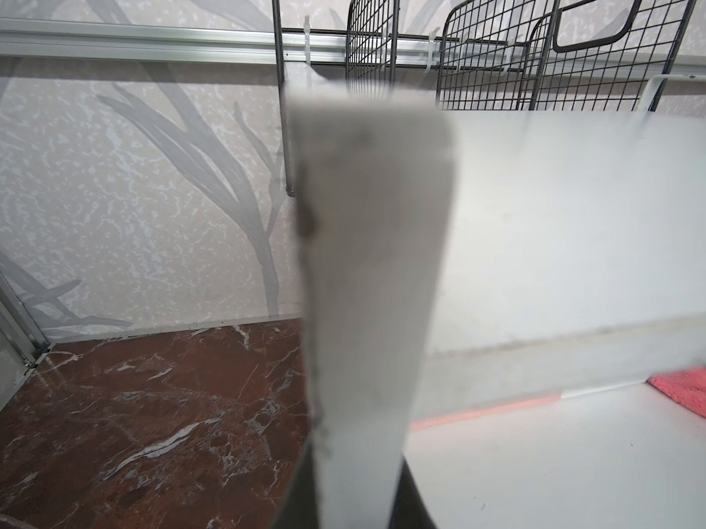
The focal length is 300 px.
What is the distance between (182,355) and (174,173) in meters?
0.260

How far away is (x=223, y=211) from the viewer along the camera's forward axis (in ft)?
1.493

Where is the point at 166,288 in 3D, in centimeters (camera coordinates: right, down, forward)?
(-31.5, 3.7, 49.9)

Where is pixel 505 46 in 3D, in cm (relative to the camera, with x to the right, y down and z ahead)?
(19.3, -25.9, 37.5)

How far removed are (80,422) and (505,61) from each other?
0.704m

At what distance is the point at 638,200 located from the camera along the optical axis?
7.2 centimetres

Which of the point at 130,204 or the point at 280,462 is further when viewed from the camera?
the point at 130,204

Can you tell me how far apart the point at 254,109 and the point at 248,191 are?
0.108 meters

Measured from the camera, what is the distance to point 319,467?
0.158ft

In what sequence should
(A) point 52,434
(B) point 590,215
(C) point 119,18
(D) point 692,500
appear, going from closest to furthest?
(B) point 590,215
(D) point 692,500
(C) point 119,18
(A) point 52,434

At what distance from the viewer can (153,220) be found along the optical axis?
440mm

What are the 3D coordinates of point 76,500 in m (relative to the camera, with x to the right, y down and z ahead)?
(-0.294, 0.234, 0.313)

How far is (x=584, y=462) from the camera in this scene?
7.31 inches

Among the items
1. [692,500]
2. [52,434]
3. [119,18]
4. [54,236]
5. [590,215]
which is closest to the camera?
[590,215]

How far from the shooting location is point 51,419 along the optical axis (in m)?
0.380

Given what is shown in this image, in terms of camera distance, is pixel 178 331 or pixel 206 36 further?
pixel 178 331

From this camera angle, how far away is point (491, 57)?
0.383 m

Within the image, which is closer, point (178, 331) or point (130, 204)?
point (130, 204)

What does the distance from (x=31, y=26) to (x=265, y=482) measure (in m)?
0.510

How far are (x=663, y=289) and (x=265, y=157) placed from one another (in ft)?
1.465

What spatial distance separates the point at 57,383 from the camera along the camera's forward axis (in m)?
0.421

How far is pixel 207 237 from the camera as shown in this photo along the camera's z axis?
0.471 meters

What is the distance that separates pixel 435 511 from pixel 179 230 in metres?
0.462
